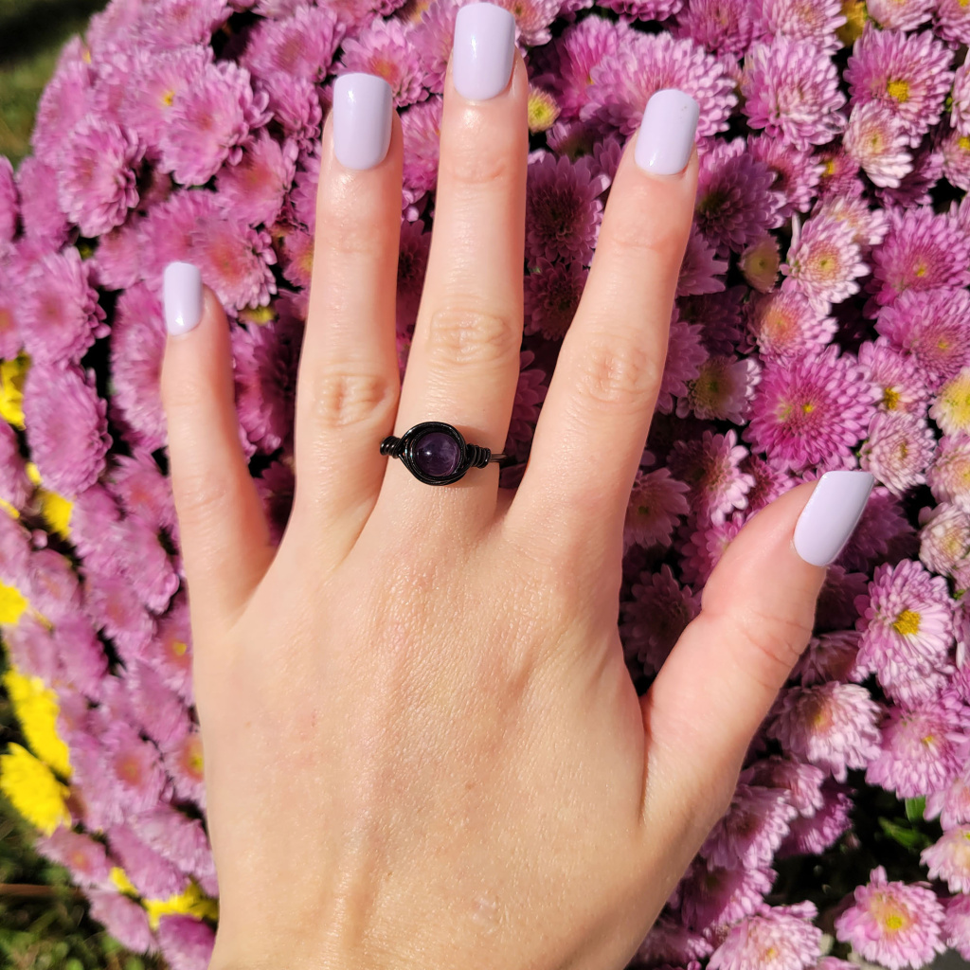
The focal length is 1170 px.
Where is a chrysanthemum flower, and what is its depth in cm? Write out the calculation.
Pixel: (905, 630)
Edge pixels: (902, 562), (909, 701)
Span in the image = √((909 - 902)² + (701 - 562)²) = 139 px
Physical span ≈ 2.6 cm
Depth = focal length × physical span / span in the image = 1170 × 2.6 / 139 = 21.9 cm
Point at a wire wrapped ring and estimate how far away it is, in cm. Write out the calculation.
Pixel: (437, 452)
Edge pixels: (380, 444), (507, 457)
Span in the image = √((507 - 380)² + (457 - 444)²) = 128 px
Physical span ≈ 2.3 cm
Depth = focal length × physical span / span in the image = 1170 × 2.3 / 128 = 21.0 cm
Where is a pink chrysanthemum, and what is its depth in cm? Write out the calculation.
Pixel: (657, 75)
Edge pixels: (592, 80), (733, 84)
Span in the image = √((733 - 592)² + (84 - 80)²) = 141 px
Physical span ≈ 2.5 cm
Depth = focal length × physical span / span in the image = 1170 × 2.5 / 141 = 20.7 cm
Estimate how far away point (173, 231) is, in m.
0.221
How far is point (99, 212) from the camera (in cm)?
22.3
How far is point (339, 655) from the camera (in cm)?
22.0
